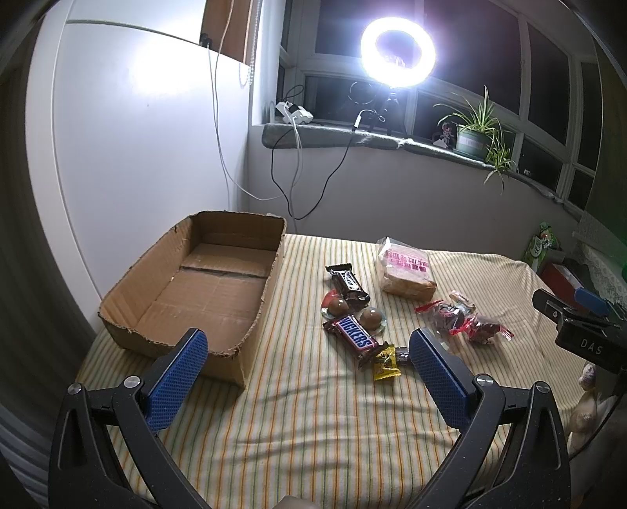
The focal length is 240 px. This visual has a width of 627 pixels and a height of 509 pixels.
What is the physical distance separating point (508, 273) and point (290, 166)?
666mm

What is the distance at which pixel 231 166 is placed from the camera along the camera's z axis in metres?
0.598

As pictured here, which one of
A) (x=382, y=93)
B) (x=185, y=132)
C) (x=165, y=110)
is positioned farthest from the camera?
(x=382, y=93)

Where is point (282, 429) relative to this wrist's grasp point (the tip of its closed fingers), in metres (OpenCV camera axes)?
(-0.022, 0.110, 0.040)

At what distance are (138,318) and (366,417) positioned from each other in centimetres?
27.9

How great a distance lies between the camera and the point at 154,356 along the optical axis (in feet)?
0.611

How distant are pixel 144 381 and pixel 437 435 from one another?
23.8cm

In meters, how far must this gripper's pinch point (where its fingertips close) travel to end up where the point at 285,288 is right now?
0.206

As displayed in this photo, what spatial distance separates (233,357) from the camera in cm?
16.8

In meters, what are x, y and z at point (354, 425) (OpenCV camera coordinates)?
(0.040, 0.146, 0.175)

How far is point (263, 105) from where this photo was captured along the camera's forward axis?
2.306 ft

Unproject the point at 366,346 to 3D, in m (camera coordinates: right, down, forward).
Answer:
(0.059, 0.086, 0.229)

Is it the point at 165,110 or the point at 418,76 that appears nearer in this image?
the point at 165,110

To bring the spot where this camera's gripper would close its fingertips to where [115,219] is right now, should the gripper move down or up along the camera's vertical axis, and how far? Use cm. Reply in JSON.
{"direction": "up", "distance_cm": 9.0}

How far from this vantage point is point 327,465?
143 mm

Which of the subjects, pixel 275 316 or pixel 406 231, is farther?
pixel 406 231

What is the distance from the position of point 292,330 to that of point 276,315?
0.031 m

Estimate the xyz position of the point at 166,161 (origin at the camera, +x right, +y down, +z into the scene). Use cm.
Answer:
(-24.1, -16.9, 33.1)

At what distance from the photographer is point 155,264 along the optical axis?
0.281m

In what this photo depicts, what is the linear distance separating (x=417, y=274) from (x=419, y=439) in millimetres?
229

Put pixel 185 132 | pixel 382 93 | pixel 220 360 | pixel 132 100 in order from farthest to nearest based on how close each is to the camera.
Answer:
pixel 382 93 > pixel 185 132 > pixel 132 100 > pixel 220 360

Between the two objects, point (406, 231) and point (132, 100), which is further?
point (406, 231)

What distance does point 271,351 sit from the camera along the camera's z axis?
24.2 cm

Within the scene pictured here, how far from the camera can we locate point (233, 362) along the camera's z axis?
0.171 meters

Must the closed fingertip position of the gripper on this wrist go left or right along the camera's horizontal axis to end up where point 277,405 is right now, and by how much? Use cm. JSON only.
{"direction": "left", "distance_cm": 2.8}

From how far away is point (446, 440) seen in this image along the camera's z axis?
152 mm

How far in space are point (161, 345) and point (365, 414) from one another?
0.188 metres
